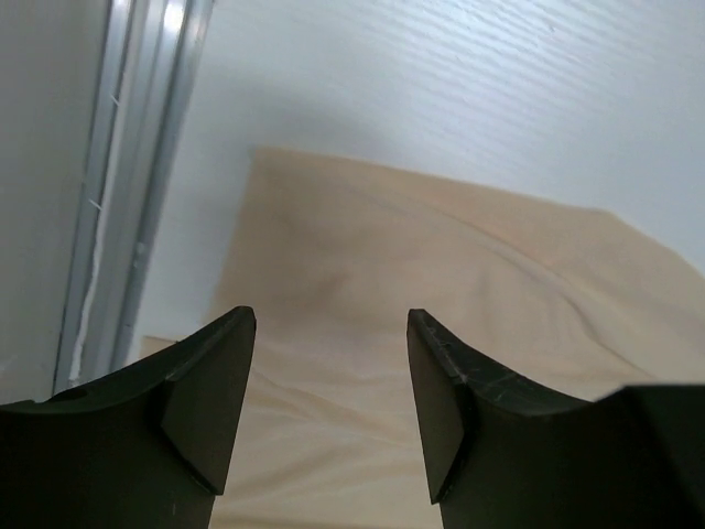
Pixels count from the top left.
The distance between the lens and the point at [166, 393] is 79 millimeters.
The image puts the point at [585, 111] at a depth of 219 millimeters.
In this image, the depth of the point at [499, 214] is roughly 243 millimeters.
